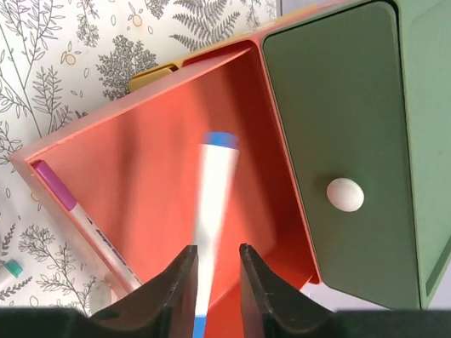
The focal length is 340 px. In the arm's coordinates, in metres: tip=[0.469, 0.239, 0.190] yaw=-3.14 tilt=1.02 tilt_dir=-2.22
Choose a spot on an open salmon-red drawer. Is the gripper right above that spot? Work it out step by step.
Open salmon-red drawer: at (145, 136)
Spot straight below the gripper: (209, 248)
Gap right in the image ≈ 0.020 m, after correcting for the viewing angle (in raw pixels, the point is left of the landing spot)
Gap up in the image ≈ 0.057 m
Image right, in the arm's axes = (cos(yaw), sin(yaw)) = (cos(-3.14), sin(-3.14)) = (-1.000, -0.002)
Image up, in the arm's axes = (-sin(yaw), cos(yaw)) = (0.002, -1.000)
Move = gap right × image right + gap up × image up = 0.020 × (-1.000, -0.002) + 0.057 × (0.002, -1.000) = (-0.020, -0.057) m
New position = tip + move = (0.469, 0.239) + (-0.020, -0.057) = (0.449, 0.182) m
Distance to move = √((-0.020)² + (-0.057)²) = 0.060 m
Lined up (within 0.02 m)? 0.060 ≥ 0.02, so no
